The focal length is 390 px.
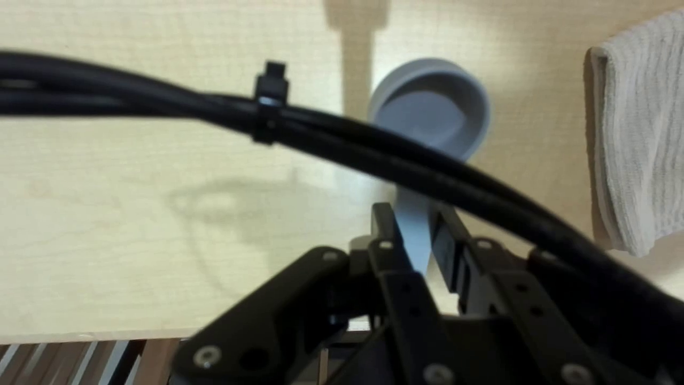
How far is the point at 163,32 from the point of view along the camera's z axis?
239 millimetres

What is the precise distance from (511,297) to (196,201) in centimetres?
26.7

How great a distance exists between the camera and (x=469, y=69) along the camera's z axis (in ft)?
0.834

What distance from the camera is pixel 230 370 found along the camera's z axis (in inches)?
3.12

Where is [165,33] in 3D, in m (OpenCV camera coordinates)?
(-0.109, -0.097, 0.239)

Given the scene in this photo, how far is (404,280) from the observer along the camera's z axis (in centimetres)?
10.1

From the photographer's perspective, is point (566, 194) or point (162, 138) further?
point (566, 194)

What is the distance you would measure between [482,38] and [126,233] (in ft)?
1.017

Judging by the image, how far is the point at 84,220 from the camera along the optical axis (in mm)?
321

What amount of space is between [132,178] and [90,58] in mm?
90

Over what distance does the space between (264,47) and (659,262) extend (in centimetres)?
38.8

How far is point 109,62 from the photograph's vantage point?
248 mm

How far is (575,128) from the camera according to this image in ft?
0.916

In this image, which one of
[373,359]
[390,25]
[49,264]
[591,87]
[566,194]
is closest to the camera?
[373,359]

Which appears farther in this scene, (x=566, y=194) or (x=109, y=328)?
(x=109, y=328)

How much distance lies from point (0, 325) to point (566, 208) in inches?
21.56

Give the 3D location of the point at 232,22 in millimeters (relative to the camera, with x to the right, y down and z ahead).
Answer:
(-68, -103, 236)

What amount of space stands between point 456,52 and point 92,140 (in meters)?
0.257

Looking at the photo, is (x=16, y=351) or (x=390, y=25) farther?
(x=16, y=351)

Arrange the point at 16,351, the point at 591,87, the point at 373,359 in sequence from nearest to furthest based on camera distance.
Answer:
the point at 373,359 < the point at 591,87 < the point at 16,351

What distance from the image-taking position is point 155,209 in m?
0.315

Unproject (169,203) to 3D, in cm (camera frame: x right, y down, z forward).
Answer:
(-14.0, 0.8, 31.2)

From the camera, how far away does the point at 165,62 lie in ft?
0.817
